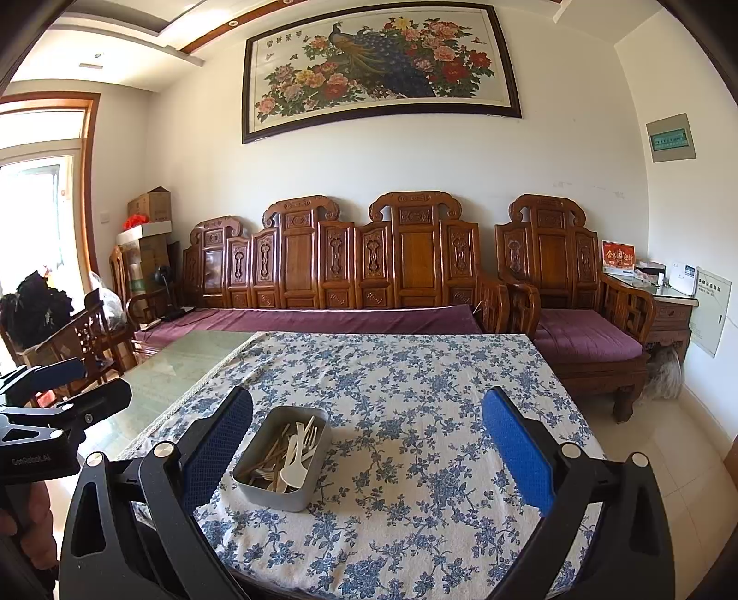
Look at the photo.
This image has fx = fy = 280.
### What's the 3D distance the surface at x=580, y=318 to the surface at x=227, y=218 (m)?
approximately 2.273 meters

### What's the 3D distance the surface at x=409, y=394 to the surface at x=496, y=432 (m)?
approximately 0.565 meters

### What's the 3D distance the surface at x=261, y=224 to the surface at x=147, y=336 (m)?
approximately 1.059 meters

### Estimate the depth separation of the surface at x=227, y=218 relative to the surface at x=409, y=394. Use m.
approximately 1.120 meters

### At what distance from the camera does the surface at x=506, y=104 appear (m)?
approximately 1.199 meters

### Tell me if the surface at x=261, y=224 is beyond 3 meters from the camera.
no

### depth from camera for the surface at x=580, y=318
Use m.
approximately 1.158 meters

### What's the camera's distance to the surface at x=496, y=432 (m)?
approximately 0.095 meters

